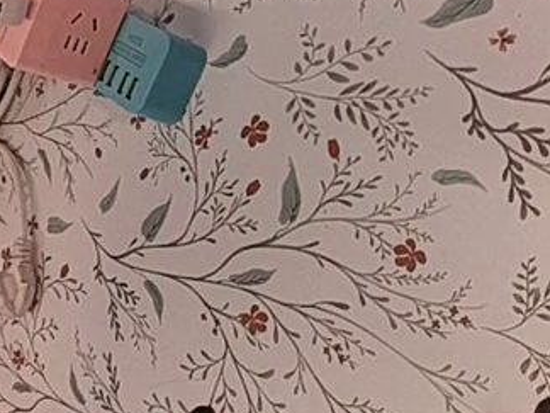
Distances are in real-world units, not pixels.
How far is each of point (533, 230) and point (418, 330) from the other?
0.214ft

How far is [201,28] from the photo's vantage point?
12.95 inches

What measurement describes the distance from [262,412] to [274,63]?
0.585 ft

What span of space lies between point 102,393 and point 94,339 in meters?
0.04

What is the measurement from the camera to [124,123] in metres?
0.36

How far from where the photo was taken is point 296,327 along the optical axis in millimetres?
275

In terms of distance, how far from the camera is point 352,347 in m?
0.26

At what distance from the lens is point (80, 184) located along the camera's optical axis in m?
0.38

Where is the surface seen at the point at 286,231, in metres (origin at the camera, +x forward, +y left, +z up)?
(0.282, -0.005, -0.012)

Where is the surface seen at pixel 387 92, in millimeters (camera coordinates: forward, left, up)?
(257, -51, 52)

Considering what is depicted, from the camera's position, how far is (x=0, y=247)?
1.433 feet

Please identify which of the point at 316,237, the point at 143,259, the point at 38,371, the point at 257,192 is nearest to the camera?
the point at 316,237

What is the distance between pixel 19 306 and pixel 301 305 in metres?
0.25

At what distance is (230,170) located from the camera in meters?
0.31

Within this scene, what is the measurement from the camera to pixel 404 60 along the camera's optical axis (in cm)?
25.4

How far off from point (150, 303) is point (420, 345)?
163mm

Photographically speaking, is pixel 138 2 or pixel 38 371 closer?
pixel 138 2

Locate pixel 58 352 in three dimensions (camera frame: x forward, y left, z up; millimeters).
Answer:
(382, 153, -103)

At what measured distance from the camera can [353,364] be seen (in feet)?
0.84

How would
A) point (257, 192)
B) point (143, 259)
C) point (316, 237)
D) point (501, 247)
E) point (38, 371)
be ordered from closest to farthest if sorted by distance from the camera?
point (501, 247) → point (316, 237) → point (257, 192) → point (143, 259) → point (38, 371)

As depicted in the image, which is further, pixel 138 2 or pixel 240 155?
pixel 138 2

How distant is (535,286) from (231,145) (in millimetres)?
170
